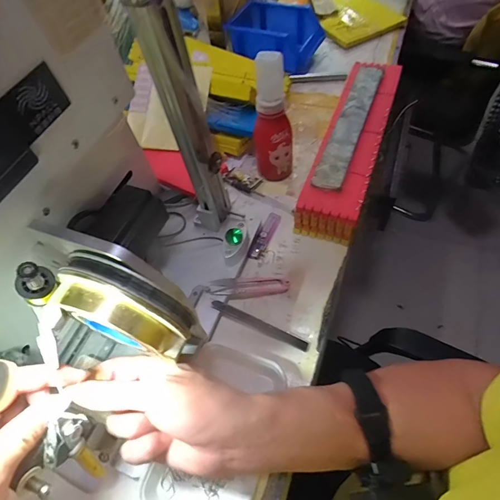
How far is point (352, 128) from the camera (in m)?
0.508
